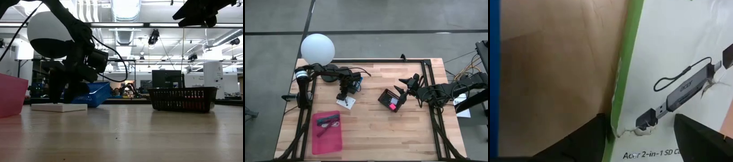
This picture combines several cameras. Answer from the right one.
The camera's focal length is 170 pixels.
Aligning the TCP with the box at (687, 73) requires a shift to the right.
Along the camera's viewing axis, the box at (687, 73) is 97 mm out.
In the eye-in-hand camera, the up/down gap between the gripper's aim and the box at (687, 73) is 31 mm up.
